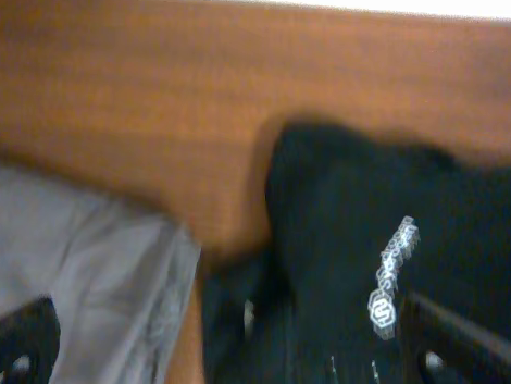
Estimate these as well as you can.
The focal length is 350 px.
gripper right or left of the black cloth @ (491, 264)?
Left.

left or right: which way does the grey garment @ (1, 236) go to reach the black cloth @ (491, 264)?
Right.

